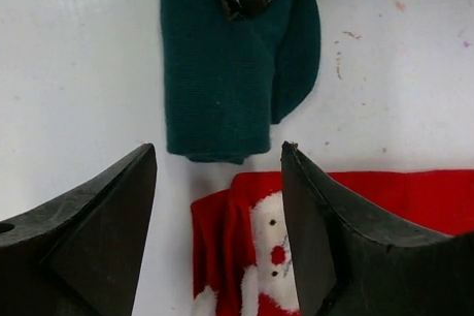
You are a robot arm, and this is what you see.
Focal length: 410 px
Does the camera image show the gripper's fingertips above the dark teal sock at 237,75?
No
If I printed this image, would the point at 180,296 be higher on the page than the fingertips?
No
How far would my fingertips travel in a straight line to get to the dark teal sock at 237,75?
Approximately 33 millimeters
